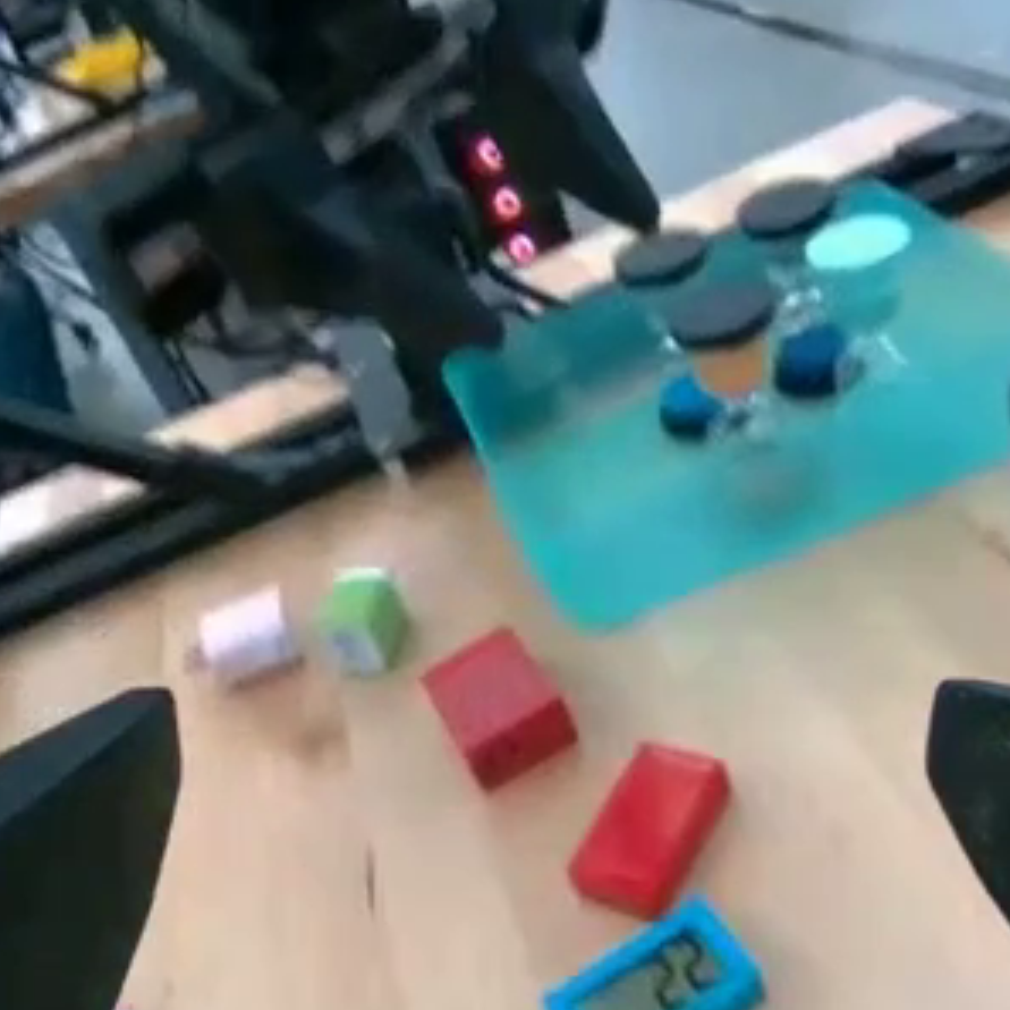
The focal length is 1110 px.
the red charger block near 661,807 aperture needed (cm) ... 4
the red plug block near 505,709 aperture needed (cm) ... 5
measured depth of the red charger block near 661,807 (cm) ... 39
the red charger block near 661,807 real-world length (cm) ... 6
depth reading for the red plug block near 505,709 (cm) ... 44
